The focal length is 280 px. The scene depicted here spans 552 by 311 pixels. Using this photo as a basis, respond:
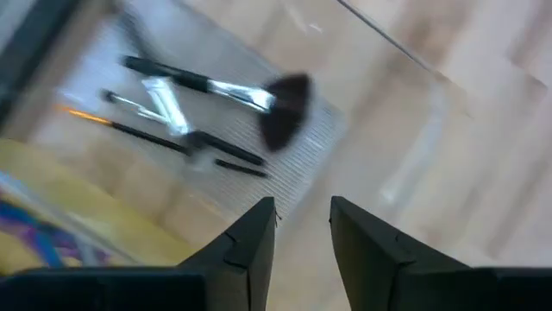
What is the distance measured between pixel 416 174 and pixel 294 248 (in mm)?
122

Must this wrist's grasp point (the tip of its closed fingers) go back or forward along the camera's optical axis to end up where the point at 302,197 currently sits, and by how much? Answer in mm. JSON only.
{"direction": "forward", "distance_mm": 122}

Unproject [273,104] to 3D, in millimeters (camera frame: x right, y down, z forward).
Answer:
(-4, -43, 224)

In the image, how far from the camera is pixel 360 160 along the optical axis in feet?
0.774

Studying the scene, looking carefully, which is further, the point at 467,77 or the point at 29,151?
the point at 467,77

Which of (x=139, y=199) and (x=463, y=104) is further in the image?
(x=463, y=104)

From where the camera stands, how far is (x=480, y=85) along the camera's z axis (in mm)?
243

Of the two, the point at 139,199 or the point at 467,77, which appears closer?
the point at 139,199

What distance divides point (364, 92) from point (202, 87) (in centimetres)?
13.3

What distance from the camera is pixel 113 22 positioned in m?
0.214

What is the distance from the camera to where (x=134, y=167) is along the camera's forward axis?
219 millimetres

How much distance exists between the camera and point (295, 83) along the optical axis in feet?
0.748

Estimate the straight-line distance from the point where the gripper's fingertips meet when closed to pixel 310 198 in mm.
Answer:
125

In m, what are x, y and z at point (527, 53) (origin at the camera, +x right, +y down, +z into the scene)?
(0.222, -0.094, 0.246)

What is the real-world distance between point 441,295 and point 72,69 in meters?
0.265

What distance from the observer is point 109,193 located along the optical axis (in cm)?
21.8

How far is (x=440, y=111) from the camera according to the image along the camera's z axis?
24.1cm

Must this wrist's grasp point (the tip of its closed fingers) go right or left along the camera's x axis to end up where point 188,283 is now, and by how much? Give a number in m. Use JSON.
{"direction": "left", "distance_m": 0.021}

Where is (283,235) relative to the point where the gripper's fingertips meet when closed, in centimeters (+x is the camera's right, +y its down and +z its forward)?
(-0.6, 4.5, 12.2)

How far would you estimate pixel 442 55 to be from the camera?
24.0 cm

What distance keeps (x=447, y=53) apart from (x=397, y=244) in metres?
0.237

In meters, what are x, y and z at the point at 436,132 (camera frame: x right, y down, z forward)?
(0.137, -0.022, 0.241)

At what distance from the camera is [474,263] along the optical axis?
246mm

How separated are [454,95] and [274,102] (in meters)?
0.158

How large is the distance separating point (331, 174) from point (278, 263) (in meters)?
0.086
